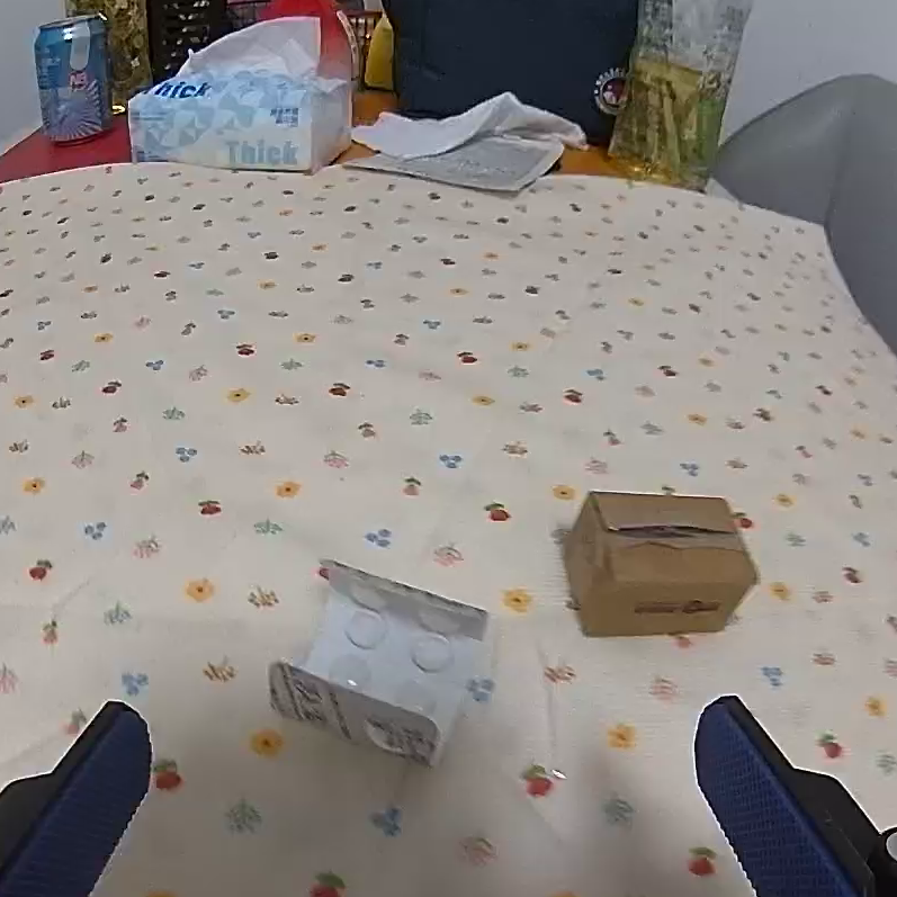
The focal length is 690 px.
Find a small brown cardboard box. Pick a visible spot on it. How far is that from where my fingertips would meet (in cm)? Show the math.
Where the fingertips would meet: pixel (416, 695), depth ≈ 13.1 cm
Small brown cardboard box: pixel (653, 562), depth ≈ 17.2 cm
Ahead = object depth - fingertip depth = 17.2 - 13.1 = 4.1 cm
Right of the fingertips ≈ 6.1 cm
Down from the fingertips ≈ -2.2 cm
Distance = √(ahead² + right² + down²) = √(4.1² + 6.1² + (-2.2)²) = 7.7 cm
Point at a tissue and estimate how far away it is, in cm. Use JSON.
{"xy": [252, 100], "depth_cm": 37.4}
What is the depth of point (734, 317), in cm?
33.0
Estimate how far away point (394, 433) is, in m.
0.238
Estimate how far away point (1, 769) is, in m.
0.142
